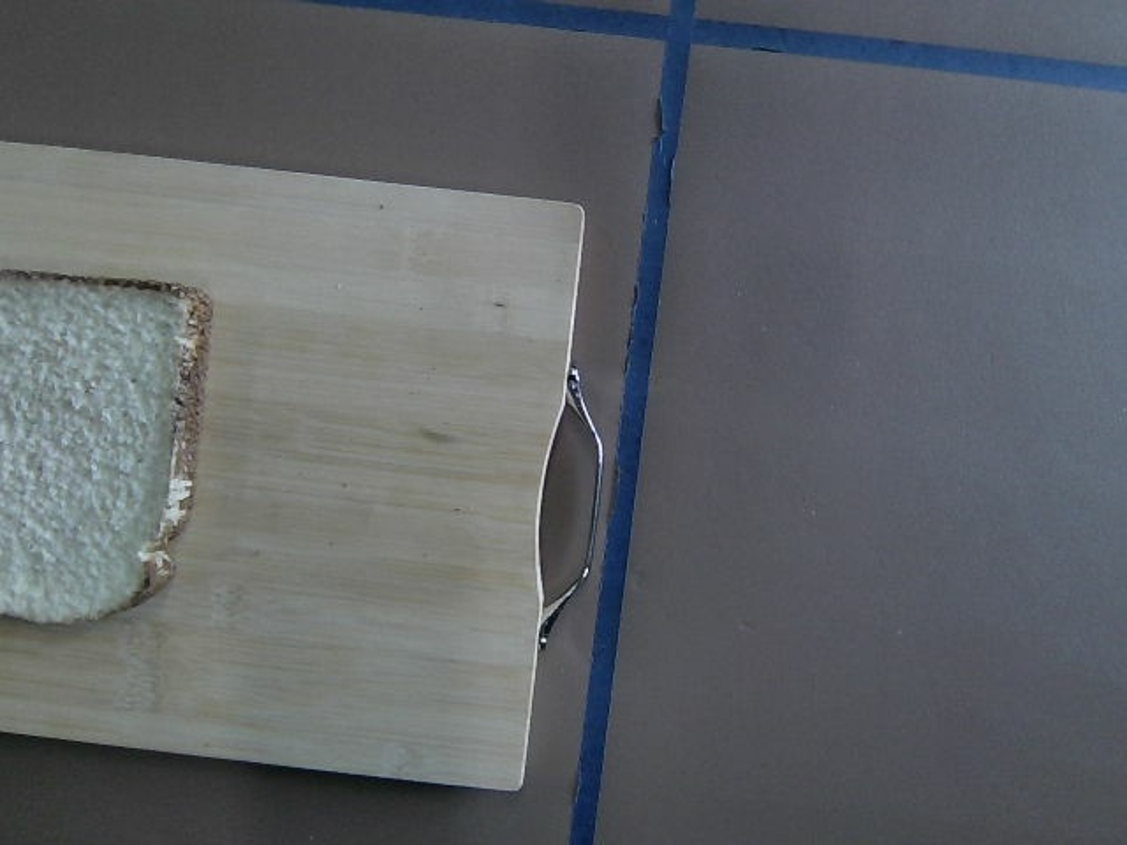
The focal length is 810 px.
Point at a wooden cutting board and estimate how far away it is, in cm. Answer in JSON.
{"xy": [342, 625], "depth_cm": 34.2}
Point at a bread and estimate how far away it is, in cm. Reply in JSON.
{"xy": [103, 356], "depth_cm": 33.3}
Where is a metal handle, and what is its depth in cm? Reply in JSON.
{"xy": [576, 404], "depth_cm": 34.7}
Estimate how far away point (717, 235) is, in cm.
34.6
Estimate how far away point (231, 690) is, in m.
0.345
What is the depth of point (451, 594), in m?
0.342
